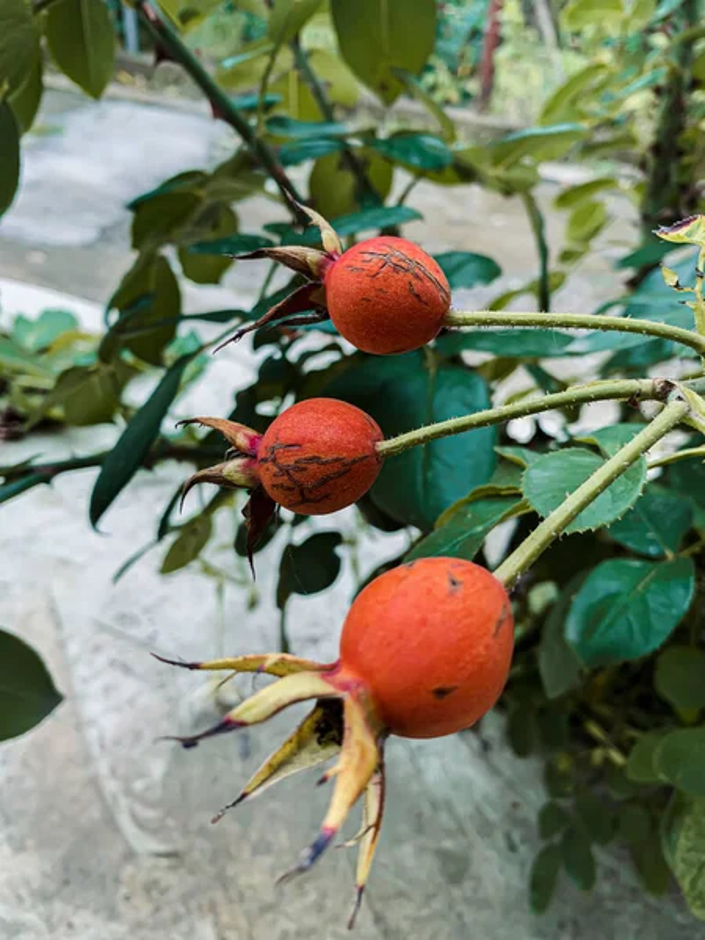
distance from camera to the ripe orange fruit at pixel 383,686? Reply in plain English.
15.5 centimetres.

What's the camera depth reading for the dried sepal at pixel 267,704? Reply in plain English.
Looks like 15.4 centimetres.

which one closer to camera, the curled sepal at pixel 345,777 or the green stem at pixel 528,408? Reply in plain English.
The curled sepal is closest.

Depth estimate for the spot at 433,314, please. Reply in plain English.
Around 18.3 centimetres.

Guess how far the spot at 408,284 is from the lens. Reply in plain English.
Looks like 18.0 centimetres.

